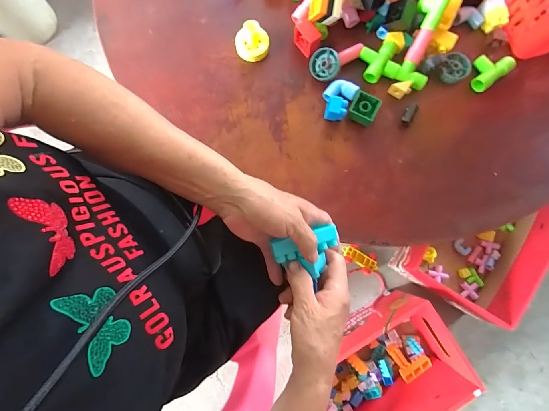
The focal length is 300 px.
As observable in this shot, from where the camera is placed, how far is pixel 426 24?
15.15 inches

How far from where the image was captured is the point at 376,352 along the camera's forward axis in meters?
0.90

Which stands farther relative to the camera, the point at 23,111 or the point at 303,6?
the point at 303,6

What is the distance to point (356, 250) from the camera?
3.048 feet

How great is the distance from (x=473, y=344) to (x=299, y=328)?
3.227 ft

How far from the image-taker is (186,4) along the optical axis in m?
0.43

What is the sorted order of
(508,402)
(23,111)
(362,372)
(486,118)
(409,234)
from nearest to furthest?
(23,111) → (409,234) → (486,118) → (362,372) → (508,402)

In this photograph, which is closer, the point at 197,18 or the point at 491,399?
the point at 197,18

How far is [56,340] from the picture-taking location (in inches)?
7.14

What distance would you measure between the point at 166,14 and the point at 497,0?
0.47m

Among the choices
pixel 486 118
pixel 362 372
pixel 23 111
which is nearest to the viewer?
pixel 23 111

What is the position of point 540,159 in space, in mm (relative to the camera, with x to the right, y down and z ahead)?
(368, -63, 414)

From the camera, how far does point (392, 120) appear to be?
41.0 cm

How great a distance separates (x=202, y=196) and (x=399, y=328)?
881 mm

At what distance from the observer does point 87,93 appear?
0.25m

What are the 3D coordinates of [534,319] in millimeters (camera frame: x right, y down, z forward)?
(854, 375, 983)

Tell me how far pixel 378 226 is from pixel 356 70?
216 mm

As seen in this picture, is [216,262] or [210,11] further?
[210,11]

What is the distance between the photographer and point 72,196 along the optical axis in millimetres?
244

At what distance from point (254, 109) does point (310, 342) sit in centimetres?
29.3

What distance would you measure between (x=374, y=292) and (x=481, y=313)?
27.4 centimetres

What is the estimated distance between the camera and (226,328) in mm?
395

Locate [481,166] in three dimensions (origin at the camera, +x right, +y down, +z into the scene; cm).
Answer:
(28.1, -5.4, 40.7)
